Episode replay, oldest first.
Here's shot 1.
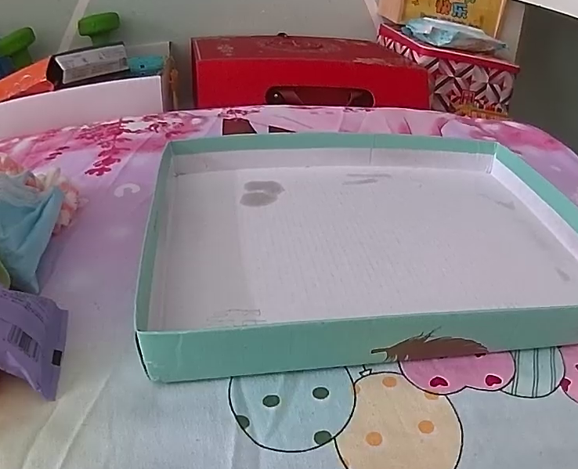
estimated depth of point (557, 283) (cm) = 28
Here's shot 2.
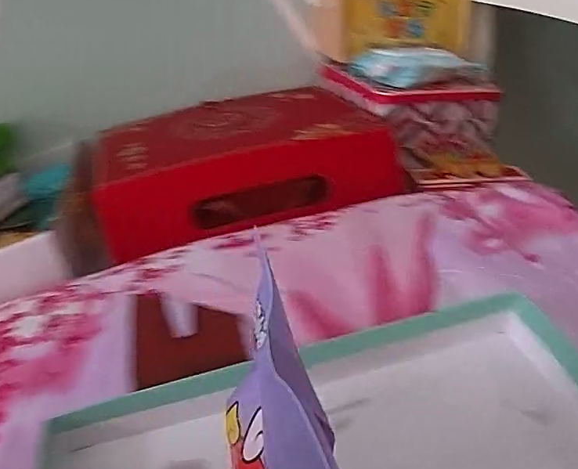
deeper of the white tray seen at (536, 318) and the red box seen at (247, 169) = red box
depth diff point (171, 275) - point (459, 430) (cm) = 15
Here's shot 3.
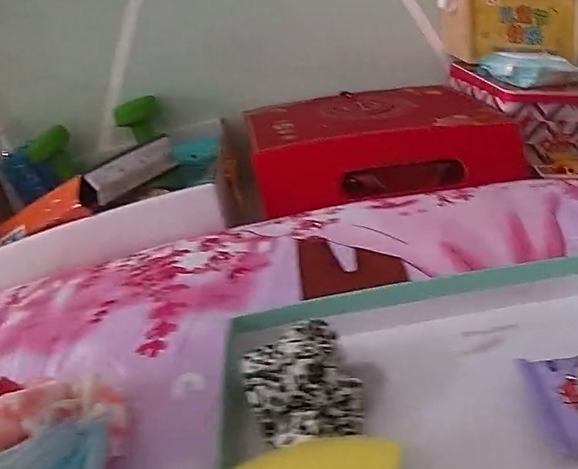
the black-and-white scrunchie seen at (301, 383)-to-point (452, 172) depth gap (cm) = 34
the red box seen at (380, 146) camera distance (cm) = 54
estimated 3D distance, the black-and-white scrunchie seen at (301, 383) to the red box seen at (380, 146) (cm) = 38
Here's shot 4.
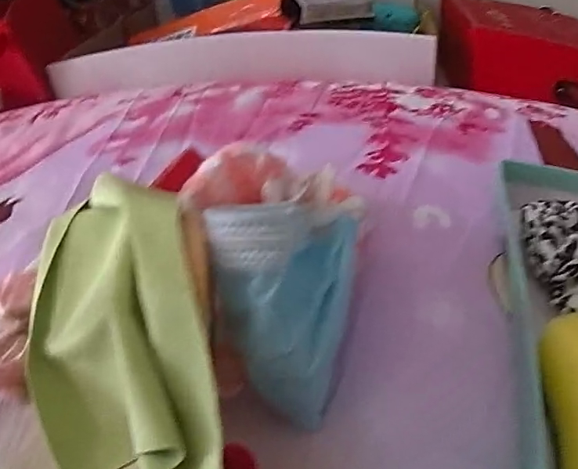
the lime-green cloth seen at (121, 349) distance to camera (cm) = 13
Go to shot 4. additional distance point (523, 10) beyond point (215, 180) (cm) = 39
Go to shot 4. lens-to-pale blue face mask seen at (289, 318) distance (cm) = 13
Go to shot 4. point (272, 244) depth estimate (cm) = 12
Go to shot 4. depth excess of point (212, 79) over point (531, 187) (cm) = 22
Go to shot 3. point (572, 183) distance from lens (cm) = 45
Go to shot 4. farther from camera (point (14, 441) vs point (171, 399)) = point (14, 441)
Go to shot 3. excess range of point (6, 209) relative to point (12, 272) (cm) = 26
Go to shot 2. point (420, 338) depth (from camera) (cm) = 27
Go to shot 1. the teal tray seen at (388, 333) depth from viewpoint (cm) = 20
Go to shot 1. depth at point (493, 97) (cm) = 76
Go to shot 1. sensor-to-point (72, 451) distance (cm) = 17
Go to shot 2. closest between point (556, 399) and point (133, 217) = point (556, 399)
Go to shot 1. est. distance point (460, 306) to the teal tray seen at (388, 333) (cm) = 7
